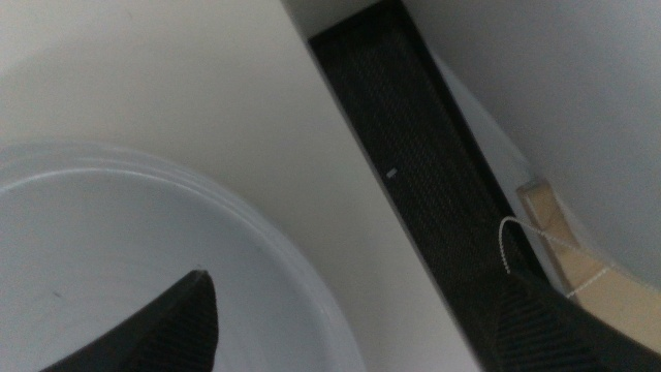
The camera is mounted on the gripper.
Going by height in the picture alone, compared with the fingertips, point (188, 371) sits lower.
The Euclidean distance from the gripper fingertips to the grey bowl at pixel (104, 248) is 99 millimetres.
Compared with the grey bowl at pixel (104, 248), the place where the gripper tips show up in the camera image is lower.
